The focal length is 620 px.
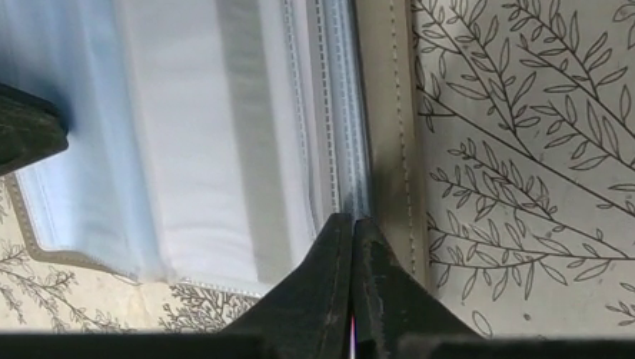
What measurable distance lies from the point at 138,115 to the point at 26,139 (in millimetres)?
39

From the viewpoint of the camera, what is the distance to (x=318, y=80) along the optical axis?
0.15 m

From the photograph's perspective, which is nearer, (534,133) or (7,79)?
(534,133)

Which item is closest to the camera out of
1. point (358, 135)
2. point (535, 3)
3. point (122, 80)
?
point (535, 3)

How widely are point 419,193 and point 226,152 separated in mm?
53

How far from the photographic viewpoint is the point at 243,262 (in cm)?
17.8

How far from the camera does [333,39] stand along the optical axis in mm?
144

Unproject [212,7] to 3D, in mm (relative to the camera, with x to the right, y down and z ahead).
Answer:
(-26, -43, 155)

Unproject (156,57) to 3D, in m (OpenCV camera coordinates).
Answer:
(-0.044, -0.033, 0.170)

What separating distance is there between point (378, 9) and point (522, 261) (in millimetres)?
69

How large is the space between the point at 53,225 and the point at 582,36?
0.18 meters

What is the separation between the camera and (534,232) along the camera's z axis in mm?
142

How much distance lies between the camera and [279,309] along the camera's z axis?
0.292 feet

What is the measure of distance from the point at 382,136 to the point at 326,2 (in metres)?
0.04

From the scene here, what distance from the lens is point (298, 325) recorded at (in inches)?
3.22

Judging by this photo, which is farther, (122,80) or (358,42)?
(122,80)

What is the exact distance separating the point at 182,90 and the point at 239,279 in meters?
0.06

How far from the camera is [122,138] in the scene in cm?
18.8

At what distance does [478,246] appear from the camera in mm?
150

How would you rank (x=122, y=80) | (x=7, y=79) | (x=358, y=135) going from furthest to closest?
(x=7, y=79)
(x=122, y=80)
(x=358, y=135)

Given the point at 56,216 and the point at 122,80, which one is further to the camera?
the point at 56,216

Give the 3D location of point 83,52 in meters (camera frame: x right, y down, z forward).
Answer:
(-0.069, -0.038, 0.185)

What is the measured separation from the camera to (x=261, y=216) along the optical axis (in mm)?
169
